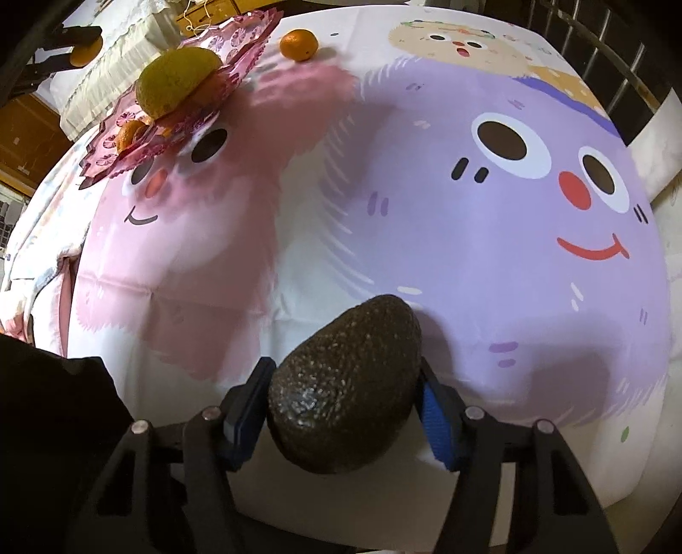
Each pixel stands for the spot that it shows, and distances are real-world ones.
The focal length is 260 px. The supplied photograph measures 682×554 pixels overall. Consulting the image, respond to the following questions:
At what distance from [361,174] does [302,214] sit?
45mm

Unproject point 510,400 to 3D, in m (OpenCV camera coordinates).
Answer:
(0.091, 0.058, 0.111)

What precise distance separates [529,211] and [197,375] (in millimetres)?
239

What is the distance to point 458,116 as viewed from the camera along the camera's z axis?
149 mm

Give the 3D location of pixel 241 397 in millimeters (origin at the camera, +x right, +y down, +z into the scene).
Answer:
(-37, 37, 84)

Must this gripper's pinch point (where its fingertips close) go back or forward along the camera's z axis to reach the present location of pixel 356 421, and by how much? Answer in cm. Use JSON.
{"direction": "back", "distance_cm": 4.9}

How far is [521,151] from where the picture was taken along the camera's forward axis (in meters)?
0.134

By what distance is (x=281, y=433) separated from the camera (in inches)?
3.27

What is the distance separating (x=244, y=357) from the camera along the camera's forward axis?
0.470 ft

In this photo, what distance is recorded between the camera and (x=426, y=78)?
162 millimetres

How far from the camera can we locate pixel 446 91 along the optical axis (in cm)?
15.6

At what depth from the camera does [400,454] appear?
11.7cm

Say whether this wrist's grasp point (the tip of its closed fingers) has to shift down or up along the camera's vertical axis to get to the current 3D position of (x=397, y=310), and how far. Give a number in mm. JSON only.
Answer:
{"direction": "up", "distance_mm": 29}

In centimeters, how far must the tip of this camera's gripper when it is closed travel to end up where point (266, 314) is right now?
5.4

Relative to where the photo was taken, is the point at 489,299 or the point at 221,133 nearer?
the point at 489,299

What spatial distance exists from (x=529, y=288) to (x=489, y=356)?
0.150 ft

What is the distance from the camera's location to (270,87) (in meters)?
0.193

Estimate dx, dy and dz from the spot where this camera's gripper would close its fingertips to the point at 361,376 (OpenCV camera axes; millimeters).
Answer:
(5, -9, -45)

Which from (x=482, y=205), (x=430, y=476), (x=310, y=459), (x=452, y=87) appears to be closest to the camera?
(x=310, y=459)

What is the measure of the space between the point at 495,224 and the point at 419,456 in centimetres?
13.7

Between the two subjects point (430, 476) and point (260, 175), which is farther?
point (260, 175)

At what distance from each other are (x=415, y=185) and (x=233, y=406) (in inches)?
5.82

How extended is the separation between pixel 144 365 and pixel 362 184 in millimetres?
212

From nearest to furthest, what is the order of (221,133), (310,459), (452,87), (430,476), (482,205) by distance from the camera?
1. (310,459)
2. (430,476)
3. (482,205)
4. (452,87)
5. (221,133)

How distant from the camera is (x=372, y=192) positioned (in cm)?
14.8

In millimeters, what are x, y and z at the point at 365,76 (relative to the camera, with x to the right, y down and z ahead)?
(21, -195, 173)

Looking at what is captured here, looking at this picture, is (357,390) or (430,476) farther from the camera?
(430,476)
